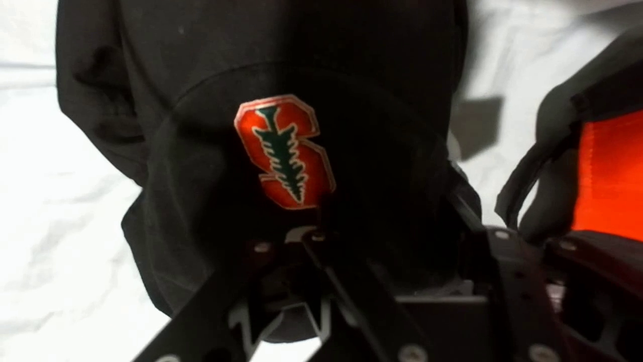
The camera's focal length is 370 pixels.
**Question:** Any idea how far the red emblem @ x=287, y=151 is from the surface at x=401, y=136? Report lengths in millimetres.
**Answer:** 45 millimetres

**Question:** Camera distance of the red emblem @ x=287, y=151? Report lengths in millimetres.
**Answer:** 140 millimetres

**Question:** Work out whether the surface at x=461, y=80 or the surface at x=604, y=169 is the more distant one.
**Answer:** the surface at x=461, y=80

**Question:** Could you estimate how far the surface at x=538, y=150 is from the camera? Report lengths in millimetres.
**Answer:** 223 millimetres

